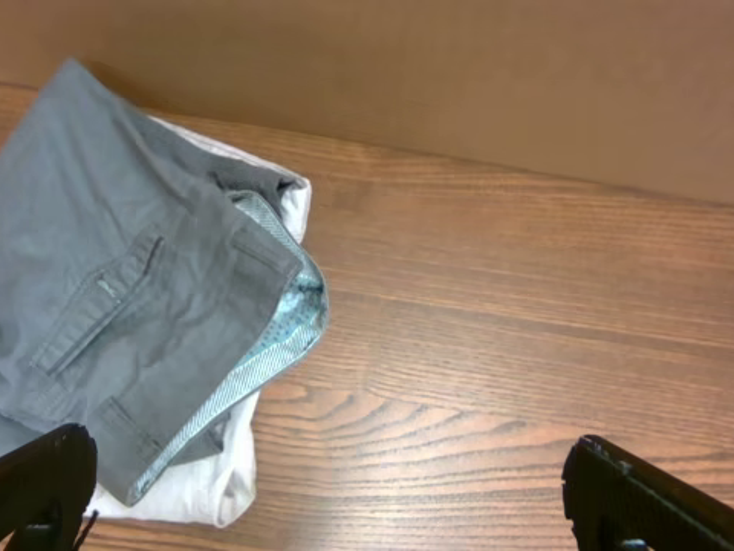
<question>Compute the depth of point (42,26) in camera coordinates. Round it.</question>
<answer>About 40 centimetres</answer>
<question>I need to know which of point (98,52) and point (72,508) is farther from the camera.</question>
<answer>Point (98,52)</answer>
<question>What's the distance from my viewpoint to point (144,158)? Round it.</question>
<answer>About 34 centimetres</answer>
